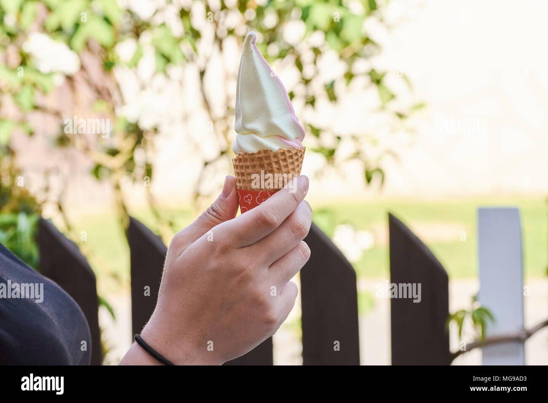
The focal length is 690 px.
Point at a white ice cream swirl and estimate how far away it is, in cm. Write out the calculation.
Pixel: (263, 106)
Opposite edges: (248, 34), (273, 150)
Size in the image = √((273 − 248)² + (150 − 34)²) = 119 px
Physical size ≈ 9.7 cm
Distance from the camera = focal length × physical size / size in the image = 690 × 9.7 / 119 = 56.2 cm
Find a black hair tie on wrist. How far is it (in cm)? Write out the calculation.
Pixel: (151, 351)
Opposite edges: (135, 337), (174, 364)
Size in the image = √((174 − 135)² + (364 − 337)²) = 47 px
Physical size ≈ 3.5 cm
Distance from the camera = focal length × physical size / size in the image = 690 × 3.5 / 47 = 51.4 cm
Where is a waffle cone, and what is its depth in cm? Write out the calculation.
Pixel: (267, 167)
Opposite edges: (235, 174), (302, 160)
Size in the image = √((302 − 235)² + (174 − 160)²) = 68 px
Physical size ≈ 5.5 cm
Distance from the camera = focal length × physical size / size in the image = 690 × 5.5 / 68 = 55.8 cm
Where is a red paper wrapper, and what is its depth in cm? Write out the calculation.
Pixel: (252, 198)
Opposite edges: (237, 202), (277, 191)
Size in the image = √((277 − 237)² + (202 − 191)²) = 41 px
Physical size ≈ 3.3 cm
Distance from the camera = focal length × physical size / size in the image = 690 × 3.3 / 41 = 55.5 cm
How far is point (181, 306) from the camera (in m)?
0.507
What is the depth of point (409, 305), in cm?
66.1
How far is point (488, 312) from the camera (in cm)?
67.3
